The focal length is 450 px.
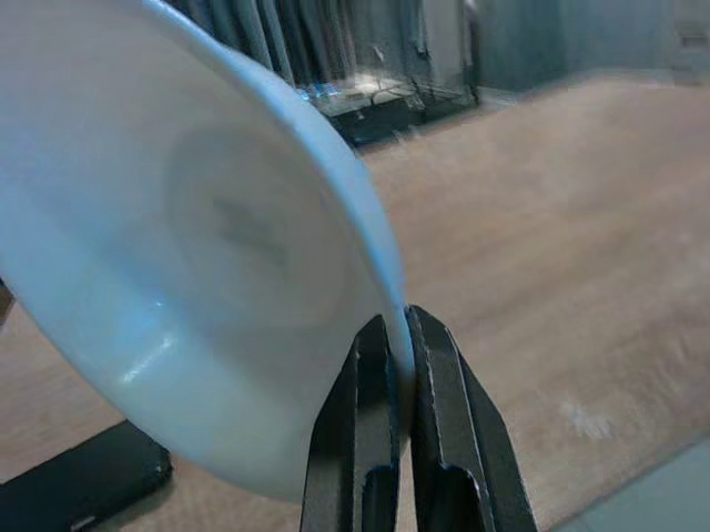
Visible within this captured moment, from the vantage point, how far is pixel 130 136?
132 mm

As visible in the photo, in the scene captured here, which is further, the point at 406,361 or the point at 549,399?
the point at 549,399

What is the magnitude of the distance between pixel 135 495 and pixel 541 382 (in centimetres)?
27.2

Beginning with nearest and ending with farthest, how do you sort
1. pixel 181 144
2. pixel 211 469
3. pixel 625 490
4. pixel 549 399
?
pixel 181 144 → pixel 211 469 → pixel 625 490 → pixel 549 399

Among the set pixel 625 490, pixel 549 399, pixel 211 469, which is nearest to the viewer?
pixel 211 469

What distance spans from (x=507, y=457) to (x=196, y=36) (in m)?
0.076

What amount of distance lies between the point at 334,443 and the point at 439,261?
400 millimetres

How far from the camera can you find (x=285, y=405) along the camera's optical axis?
0.154 m

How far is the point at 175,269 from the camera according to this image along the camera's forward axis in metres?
0.169

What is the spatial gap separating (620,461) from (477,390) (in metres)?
0.228

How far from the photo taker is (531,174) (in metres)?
0.597

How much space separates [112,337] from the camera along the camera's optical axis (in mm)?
170

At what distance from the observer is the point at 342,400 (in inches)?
2.99

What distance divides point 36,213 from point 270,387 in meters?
0.098

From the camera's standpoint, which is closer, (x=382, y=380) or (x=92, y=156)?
(x=382, y=380)

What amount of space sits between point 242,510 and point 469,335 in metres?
0.201

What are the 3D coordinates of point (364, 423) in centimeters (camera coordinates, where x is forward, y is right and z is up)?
(7.1, 0.1, -2.5)

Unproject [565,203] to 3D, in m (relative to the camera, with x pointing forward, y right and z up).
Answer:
(0.512, 0.232, 0.069)

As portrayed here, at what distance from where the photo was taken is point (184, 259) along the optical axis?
16.6 cm

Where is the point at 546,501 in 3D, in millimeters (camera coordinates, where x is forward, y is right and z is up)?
(238, 98, -125)

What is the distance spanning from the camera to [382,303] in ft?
0.266

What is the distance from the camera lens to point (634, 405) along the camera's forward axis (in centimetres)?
27.6
